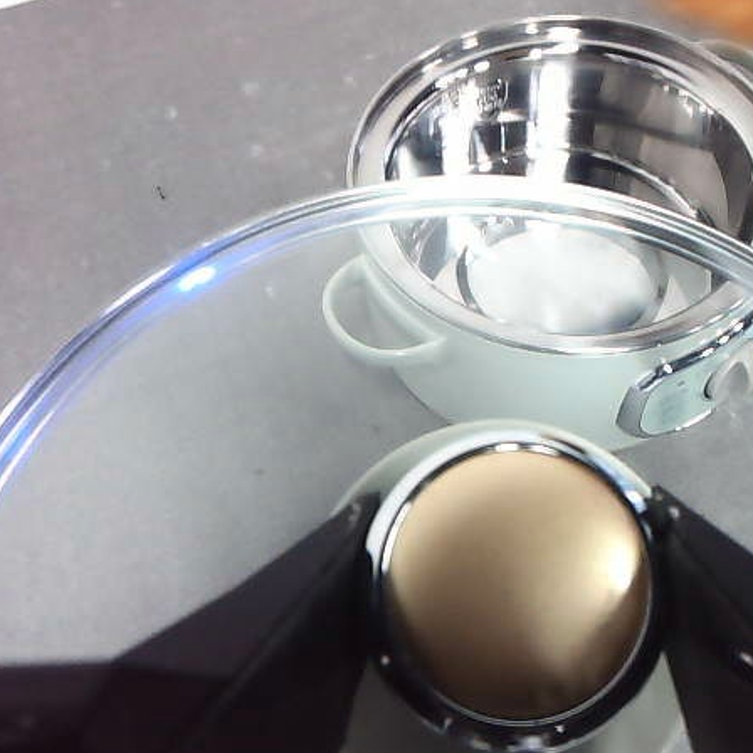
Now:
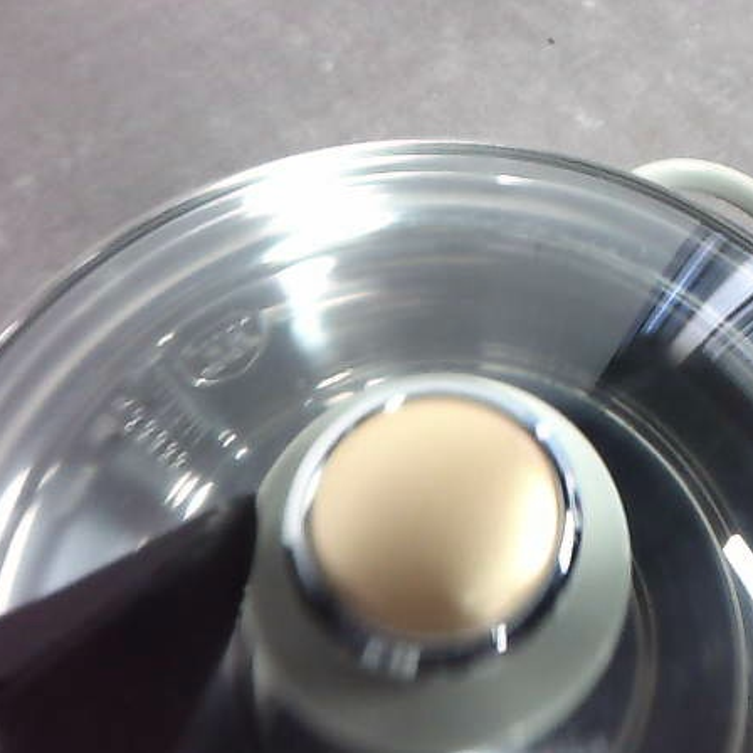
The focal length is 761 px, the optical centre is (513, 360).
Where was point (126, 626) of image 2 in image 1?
on the gripper
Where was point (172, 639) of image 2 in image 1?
on the gripper
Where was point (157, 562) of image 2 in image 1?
on the gripper
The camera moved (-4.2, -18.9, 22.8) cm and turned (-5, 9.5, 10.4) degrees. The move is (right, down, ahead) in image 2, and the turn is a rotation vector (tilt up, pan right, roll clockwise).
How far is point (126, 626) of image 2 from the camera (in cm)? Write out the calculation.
Same point in image 1: it moves with the camera, so can't triangulate
Depth by eye ≈ 9.4 cm
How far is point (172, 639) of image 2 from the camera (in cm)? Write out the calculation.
Same point in image 1: it moves with the camera, so can't triangulate
Depth by eye ≈ 10.4 cm
